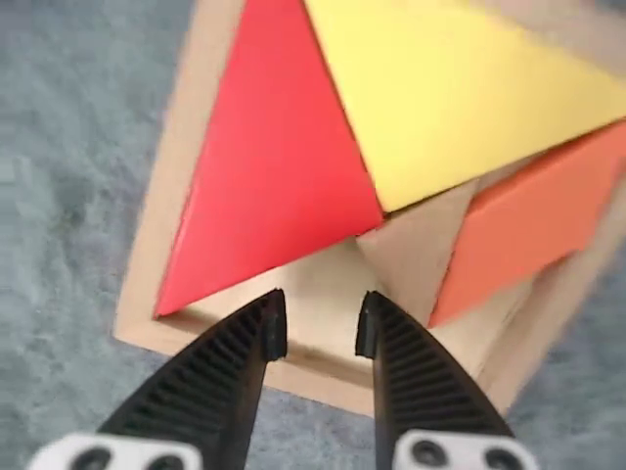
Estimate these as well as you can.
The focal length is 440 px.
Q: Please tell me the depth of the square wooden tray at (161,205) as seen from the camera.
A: It's 11.3 cm away.
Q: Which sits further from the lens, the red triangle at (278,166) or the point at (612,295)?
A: the point at (612,295)
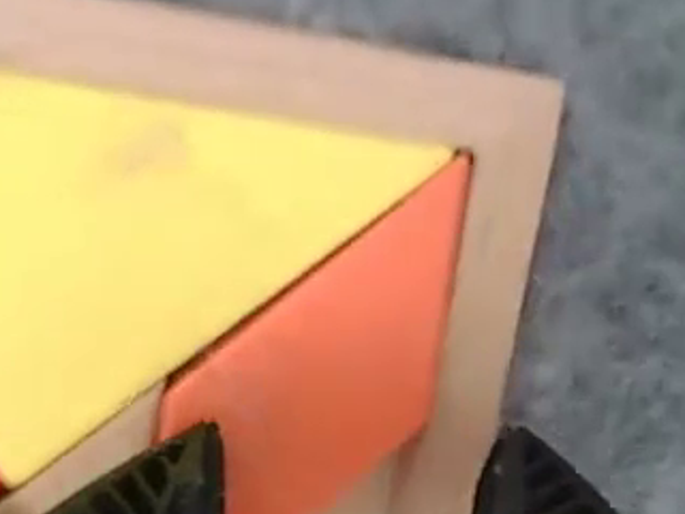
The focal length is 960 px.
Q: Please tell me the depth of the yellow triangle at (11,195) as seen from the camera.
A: It's 11.3 cm away.
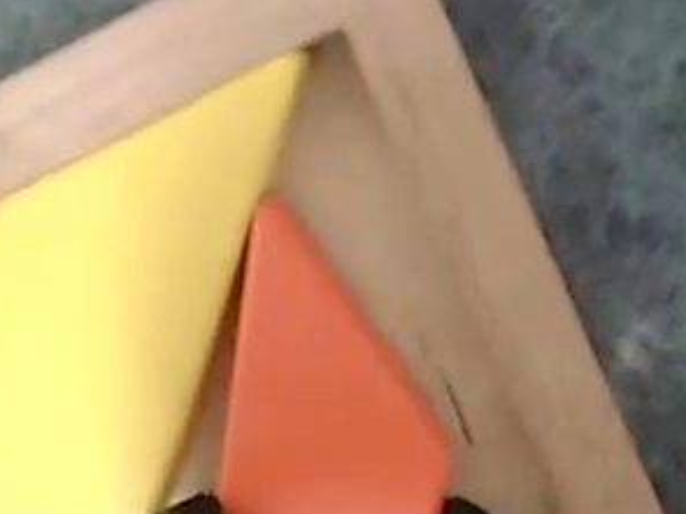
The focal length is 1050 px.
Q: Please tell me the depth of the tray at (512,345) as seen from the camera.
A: It's 11.0 cm away.
